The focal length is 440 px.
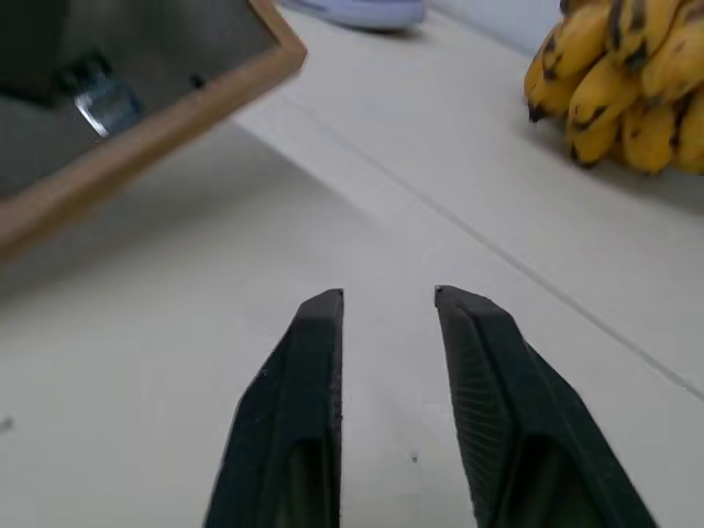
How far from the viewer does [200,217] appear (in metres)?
0.214

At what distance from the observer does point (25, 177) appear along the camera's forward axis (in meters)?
0.150

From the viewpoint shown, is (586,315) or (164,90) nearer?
(164,90)

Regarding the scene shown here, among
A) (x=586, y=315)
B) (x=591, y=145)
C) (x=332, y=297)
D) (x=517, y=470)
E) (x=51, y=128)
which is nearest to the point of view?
(x=517, y=470)

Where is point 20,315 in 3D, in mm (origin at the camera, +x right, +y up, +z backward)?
(-123, -19, -159)

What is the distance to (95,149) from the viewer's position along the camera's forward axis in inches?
6.24

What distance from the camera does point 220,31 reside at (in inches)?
7.13

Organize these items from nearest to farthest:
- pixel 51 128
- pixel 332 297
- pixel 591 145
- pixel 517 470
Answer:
1. pixel 517 470
2. pixel 332 297
3. pixel 51 128
4. pixel 591 145

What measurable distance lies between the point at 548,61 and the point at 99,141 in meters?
0.293

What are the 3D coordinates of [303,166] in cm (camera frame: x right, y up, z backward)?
(-2.9, 6.1, -26.9)

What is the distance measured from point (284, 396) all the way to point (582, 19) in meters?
0.342

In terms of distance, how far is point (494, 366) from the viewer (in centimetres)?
6.6

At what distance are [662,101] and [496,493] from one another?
301mm

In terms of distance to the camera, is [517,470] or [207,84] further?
[207,84]

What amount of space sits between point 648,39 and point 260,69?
23.9cm

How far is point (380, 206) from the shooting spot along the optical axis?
0.850 ft

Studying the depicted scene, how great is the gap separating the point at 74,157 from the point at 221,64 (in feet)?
0.228

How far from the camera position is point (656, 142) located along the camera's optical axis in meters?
0.299

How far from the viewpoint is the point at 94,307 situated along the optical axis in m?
0.168

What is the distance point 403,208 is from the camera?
0.263 meters

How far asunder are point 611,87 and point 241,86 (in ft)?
0.821

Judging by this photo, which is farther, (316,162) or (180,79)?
(316,162)

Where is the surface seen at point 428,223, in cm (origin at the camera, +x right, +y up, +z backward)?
(4.7, 2.5, -25.8)
